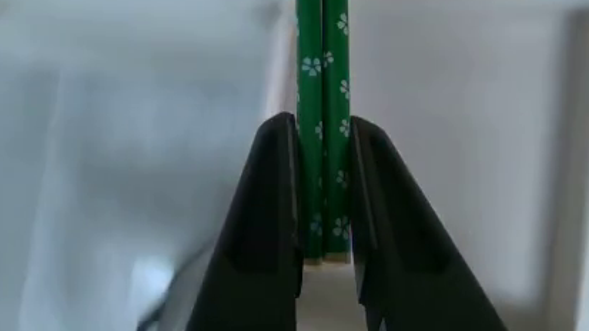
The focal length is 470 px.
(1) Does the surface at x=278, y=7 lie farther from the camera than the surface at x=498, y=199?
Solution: no
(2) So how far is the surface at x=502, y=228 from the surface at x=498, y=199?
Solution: 37 millimetres
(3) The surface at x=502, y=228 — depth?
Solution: 591 millimetres
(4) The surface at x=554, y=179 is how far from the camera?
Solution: 576 millimetres
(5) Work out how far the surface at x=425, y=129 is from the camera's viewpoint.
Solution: 625 millimetres
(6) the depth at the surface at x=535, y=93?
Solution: 580 millimetres
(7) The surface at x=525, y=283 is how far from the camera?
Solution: 577 millimetres
